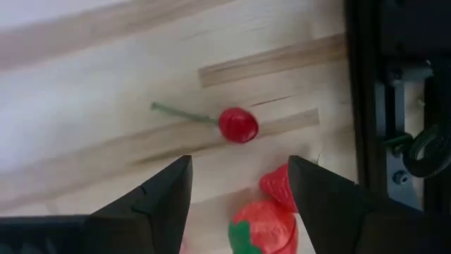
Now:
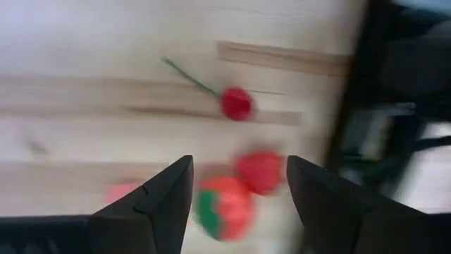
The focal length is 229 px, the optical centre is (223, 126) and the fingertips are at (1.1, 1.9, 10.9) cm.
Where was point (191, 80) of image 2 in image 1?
[184, 117]
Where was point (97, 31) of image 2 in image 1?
[84, 101]
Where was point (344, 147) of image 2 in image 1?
[378, 131]
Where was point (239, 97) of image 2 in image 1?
[235, 118]
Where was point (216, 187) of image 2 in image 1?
[247, 216]
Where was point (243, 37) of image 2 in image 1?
[222, 55]
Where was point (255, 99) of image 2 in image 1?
[256, 113]
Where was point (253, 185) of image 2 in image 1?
[286, 204]
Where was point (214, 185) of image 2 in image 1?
[245, 215]
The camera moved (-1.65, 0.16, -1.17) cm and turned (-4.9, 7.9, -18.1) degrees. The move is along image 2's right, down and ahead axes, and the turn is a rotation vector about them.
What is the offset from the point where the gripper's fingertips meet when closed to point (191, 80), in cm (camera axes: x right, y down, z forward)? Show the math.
Match in image 1: (184, 117)
Lens distortion: small
With the camera's turn undone = (184, 117) rotated by (4.9, -7.9, 18.1) degrees = (159, 80)
Disparity in x = 159 - 191 = -32 px
Pixels from centre = 159 - 223 = -64 px
Depth = (focal length * move right - pixels from centre * move ahead) / disparity = (229 * (-1.65) - (-64) * (-1.17)) / (-32) = (-377.85 - 74.88) / (-32) = -452.73 / (-32) = 14.1 cm
Right of the camera = (x - centre x) * depth / focal length = (191 - 223) * 14.1 / 229 = -2.0 cm
Down from the camera = (y - centre y) * depth / focal length = (80 - 126) * 14.1 / 229 = -2.8 cm
Offset = (right, down, depth) - fingertips = (-2.0, -2.8, 14.1) - (1.1, 1.9, 10.9) = (-3.1, -4.7, 3.2) cm
Would the fingertips close on that exact spot? no
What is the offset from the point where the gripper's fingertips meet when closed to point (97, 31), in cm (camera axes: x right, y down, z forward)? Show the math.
Match in image 1: (84, 101)
Lens distortion: small
With the camera's turn undone = (84, 101) rotated by (4.9, -7.9, 18.1) degrees = (54, 25)
Disparity in x = 54 - 97 = -43 px
Pixels from centre = 54 - 223 = -169 px
Depth = (focal length * move right - pixels from centre * move ahead) / disparity = (229 * (-1.65) - (-169) * (-1.17)) / (-43) = (-377.85 - 197.73) / (-43) = -575.58 / (-43) = 13.4 cm
Right of the camera = (x - centre x) * depth / focal length = (97 - 223) * 13.4 / 229 = -7.4 cm
Down from the camera = (y - centre y) * depth / focal length = (31 - 126) * 13.4 / 229 = -5.6 cm
Offset = (right, down, depth) - fingertips = (-7.4, -5.6, 13.4) - (1.1, 1.9, 10.9) = (-8.5, -7.5, 2.5) cm
Would the fingertips close on that exact spot? no
